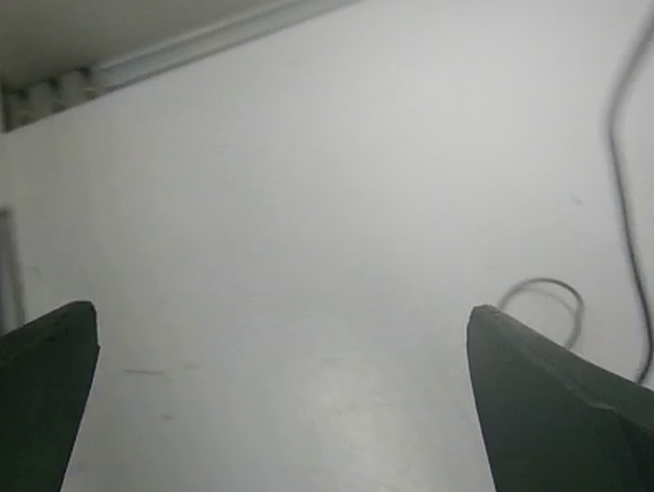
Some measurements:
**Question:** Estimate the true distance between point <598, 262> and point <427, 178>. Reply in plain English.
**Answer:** About 11.7 cm apart.

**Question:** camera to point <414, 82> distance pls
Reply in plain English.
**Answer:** Depth: 48.7 cm.

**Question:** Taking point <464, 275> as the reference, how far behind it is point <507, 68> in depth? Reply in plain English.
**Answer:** Point <507, 68> is farther by 10.2 cm.

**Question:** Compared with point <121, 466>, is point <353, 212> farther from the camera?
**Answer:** yes

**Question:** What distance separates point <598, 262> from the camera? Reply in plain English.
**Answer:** Maybe 37.6 cm.

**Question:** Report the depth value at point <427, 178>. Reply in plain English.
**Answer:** Somewhere near 43.0 cm.

